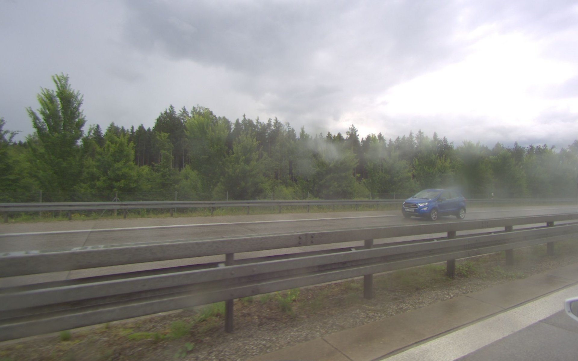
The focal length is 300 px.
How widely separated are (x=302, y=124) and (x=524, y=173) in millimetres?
36603

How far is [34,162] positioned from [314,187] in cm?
1654

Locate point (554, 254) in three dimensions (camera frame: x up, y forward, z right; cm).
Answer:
(-157, 677, 602)

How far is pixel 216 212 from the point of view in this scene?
1558 cm

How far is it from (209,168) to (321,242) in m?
15.9

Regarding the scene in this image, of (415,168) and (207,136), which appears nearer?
(207,136)

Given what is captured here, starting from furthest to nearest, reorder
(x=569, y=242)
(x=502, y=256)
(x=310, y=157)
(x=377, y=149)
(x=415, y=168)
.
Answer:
(x=415, y=168) → (x=377, y=149) → (x=310, y=157) → (x=569, y=242) → (x=502, y=256)

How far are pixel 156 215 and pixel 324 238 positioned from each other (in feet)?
39.8

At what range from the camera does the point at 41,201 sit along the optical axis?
1191cm

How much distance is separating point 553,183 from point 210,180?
50.9 meters

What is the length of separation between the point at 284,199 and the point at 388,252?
13673 mm

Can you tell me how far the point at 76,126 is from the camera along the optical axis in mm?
15829

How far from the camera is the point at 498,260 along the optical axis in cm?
630

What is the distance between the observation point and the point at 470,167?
32938mm

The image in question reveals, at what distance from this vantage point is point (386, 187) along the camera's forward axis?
27069mm

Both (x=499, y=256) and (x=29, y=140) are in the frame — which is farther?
(x=29, y=140)

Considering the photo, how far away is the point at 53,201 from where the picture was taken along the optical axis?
476 inches

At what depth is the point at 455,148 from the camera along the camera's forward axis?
33.3 m

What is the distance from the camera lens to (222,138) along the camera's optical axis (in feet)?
59.2

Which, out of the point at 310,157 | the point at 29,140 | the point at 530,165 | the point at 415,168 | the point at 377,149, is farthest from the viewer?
the point at 530,165

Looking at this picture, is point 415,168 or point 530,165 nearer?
point 415,168

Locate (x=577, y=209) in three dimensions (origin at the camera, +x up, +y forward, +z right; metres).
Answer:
(-0.70, 8.00, 7.72)

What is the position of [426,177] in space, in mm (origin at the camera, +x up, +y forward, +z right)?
(481, 28977, 13229)
